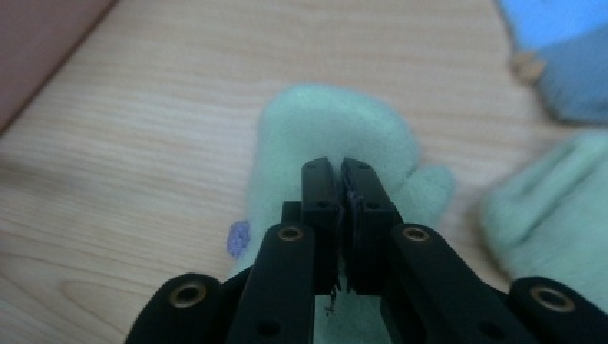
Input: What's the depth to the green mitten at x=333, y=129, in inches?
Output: 4.1
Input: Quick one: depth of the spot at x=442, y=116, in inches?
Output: 6.1
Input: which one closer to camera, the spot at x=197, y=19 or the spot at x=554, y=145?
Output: spot at x=554, y=145
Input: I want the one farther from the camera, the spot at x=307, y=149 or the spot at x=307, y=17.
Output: spot at x=307, y=17
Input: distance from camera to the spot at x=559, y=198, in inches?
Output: 4.3
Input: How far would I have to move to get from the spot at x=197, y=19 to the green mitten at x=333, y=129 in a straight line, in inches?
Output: 6.4
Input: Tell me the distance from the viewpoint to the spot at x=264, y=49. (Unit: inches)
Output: 7.5
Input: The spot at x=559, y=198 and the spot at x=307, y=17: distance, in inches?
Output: 6.5
